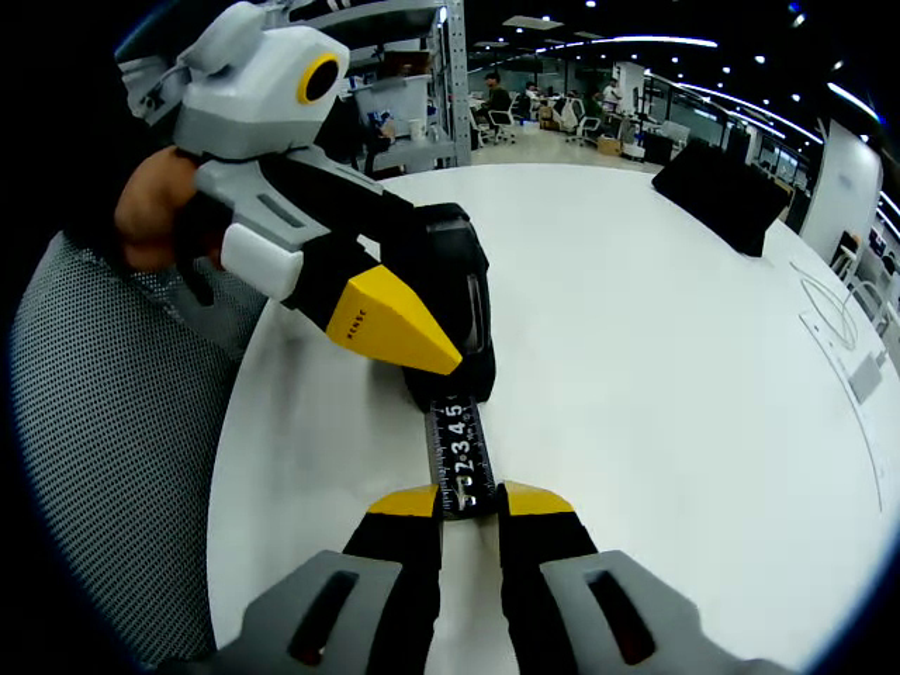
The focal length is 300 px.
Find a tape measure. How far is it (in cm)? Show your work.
Pixel: (454, 432)
Endpoints: (432, 463), (487, 450)
Span in the image = sqrt((487 - 432)^2 + (463 - 450)^2) = 57 px
Actual span: about 2.4 cm
Distance = focal length * actual span / span in the image = 300 * 2.4 / 57 = 12.6 cm
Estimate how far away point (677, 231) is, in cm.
29.0
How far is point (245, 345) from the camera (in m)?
0.212
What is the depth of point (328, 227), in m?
0.110
